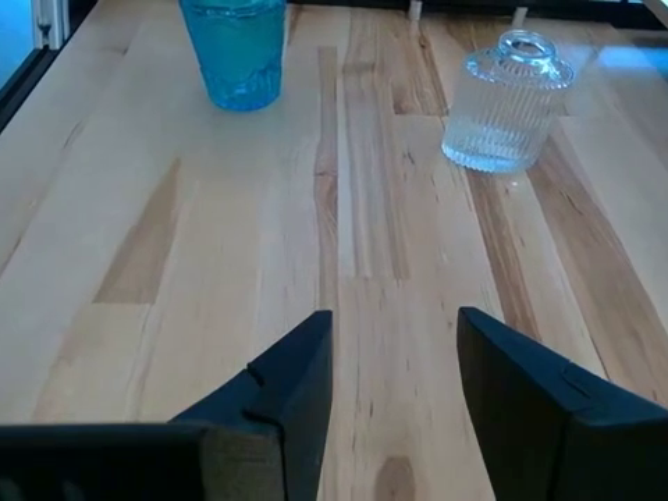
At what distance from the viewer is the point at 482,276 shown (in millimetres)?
252

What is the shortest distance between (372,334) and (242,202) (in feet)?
0.38

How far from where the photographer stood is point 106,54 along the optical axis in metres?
0.38

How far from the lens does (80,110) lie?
1.088 ft

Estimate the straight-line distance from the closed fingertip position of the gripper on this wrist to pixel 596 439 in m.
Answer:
0.06

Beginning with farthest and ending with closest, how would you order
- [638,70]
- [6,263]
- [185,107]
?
[638,70] > [185,107] > [6,263]

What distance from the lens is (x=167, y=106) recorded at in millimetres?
340

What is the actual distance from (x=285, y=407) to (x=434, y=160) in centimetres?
27.5

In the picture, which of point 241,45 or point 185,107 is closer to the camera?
point 241,45

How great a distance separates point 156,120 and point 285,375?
1.004 feet

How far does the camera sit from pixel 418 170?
12.03 inches

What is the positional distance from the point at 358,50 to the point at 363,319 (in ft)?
0.90

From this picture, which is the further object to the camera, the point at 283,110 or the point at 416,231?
the point at 283,110

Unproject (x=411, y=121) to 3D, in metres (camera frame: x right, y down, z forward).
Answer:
(0.059, -0.098, 0.340)

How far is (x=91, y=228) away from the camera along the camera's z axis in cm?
26.4

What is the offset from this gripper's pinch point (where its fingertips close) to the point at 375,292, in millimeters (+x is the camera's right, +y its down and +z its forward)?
(7, 4, 134)

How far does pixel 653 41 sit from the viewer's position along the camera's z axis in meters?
0.44

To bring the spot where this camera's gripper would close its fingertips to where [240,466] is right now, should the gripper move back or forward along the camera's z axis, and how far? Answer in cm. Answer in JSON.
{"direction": "back", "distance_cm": 6.4}

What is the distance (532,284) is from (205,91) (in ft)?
0.91

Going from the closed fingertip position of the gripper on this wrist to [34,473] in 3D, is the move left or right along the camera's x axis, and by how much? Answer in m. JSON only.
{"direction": "left", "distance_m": 0.039}

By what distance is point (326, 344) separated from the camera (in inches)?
3.44

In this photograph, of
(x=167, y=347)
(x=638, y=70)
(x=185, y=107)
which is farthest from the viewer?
(x=638, y=70)

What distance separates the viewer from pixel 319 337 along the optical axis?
0.09m

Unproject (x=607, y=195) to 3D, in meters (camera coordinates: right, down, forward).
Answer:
(0.186, -0.037, 0.297)

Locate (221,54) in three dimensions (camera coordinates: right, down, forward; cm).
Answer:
(-7.4, -13.1, 30.3)

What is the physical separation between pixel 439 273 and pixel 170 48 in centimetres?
30.9

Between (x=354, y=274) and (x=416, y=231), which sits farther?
(x=416, y=231)
